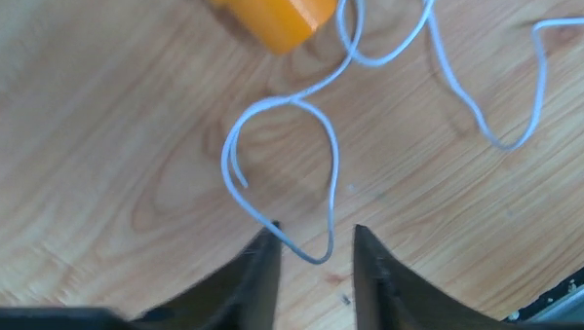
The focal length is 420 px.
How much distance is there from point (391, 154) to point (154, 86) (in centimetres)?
8.8

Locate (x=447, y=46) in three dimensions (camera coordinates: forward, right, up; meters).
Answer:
(0.144, 0.054, 0.041)

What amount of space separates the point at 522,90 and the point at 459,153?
33mm

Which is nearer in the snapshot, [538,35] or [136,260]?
[538,35]

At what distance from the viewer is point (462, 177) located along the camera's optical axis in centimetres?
16.8

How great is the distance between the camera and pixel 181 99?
0.14 metres

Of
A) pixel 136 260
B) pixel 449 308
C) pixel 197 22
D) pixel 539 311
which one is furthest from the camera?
pixel 539 311

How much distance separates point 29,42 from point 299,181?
3.83 inches

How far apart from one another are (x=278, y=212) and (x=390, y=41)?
0.251ft

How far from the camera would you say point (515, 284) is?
199 millimetres

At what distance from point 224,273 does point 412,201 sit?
9.9 centimetres

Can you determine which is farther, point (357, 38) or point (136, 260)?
point (136, 260)

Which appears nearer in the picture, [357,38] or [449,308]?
[449,308]

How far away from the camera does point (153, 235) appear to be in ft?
0.55

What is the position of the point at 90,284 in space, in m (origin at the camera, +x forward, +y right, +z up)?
(0.174, -0.082, -0.049)

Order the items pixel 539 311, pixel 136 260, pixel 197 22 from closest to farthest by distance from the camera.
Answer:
1. pixel 197 22
2. pixel 136 260
3. pixel 539 311

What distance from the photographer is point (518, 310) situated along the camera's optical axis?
20.7 centimetres

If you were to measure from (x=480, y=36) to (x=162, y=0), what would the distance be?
10.5cm

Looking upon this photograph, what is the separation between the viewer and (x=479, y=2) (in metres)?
0.14

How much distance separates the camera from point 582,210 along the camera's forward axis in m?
0.18

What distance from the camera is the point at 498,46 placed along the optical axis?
0.15 m

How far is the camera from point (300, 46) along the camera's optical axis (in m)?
0.14

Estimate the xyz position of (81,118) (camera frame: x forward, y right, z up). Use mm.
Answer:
(145, -69, 15)
